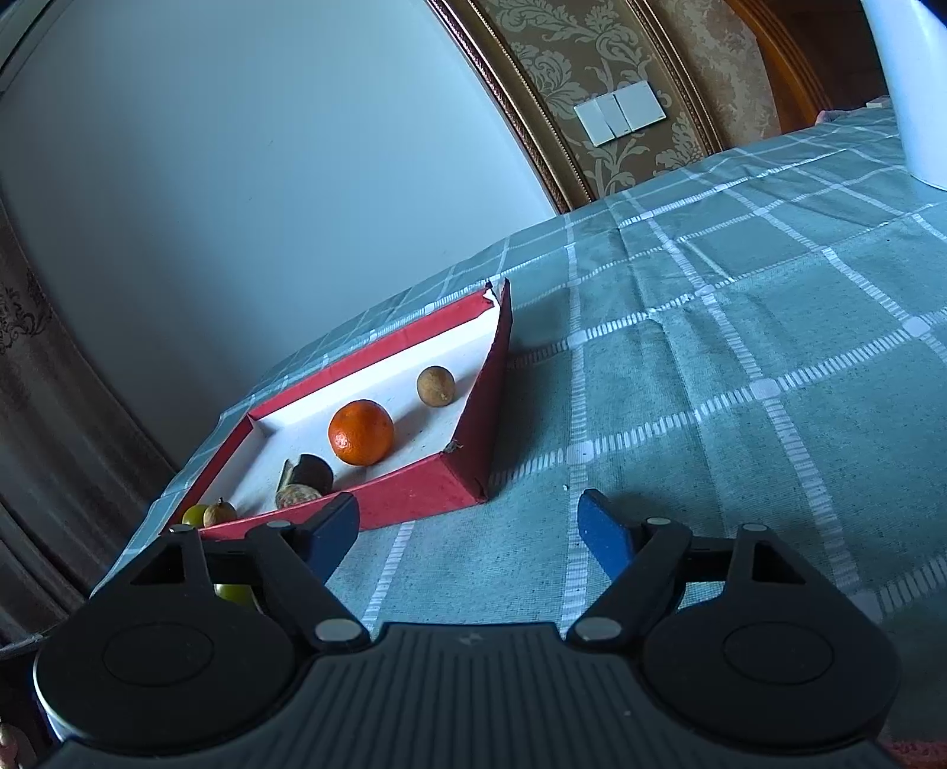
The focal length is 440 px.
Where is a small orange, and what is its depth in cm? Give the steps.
Location: (360, 428)
Edges: (346, 404), (376, 463)
Size in pixels = sqrt((376 - 346)^2 + (463 - 404)^2) = 66 px
Physical size ≈ 4.3 cm
Distance from the camera = focal length * physical size / size in pixels = 440 * 4.3 / 66 = 28.7 cm
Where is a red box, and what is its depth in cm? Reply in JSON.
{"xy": [448, 479], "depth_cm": 19.4}
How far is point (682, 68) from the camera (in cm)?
63.8
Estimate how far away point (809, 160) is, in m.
0.320
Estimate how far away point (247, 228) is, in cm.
84.3
